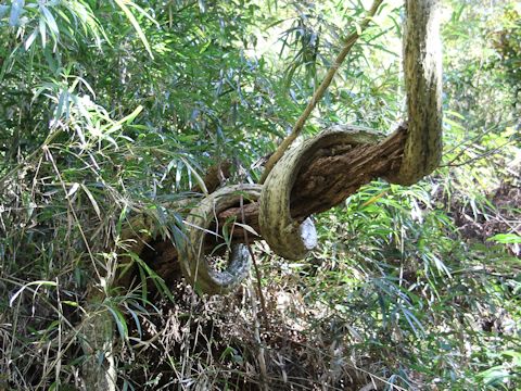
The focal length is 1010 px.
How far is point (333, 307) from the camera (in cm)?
459.8
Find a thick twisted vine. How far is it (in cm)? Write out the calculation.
Position in the image: (282, 186)
Endpoints: (268, 243), (338, 126)
Size in pixels = sqrt((338 - 268)^2 + (243 - 126)^2) = 136 px
Real size ≈ 50.2 cm
Distance = focal length * real size / size in pixels = 1010 * 50.2 / 136 = 372.8 cm
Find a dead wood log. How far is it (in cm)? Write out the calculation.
Position in the image: (305, 192)
Endpoints: (151, 266), (405, 138)
Size in pixels = sqrt((405 - 151)^2 + (266 - 138)^2) = 284 px
Real size ≈ 105.2 cm
Distance = focal length * real size / size in pixels = 1010 * 105.2 / 284 = 374.1 cm
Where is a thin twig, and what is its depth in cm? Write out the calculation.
Position in the image: (256, 268)
Endpoints: (241, 197), (267, 328)
Size in pixels = sqrt((267 - 241)^2 + (328 - 197)^2) = 134 px
Real size ≈ 57.4 cm
Distance = focal length * real size / size in pixels = 1010 * 57.4 / 134 = 432.6 cm
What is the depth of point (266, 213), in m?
3.761
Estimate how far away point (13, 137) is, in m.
4.067
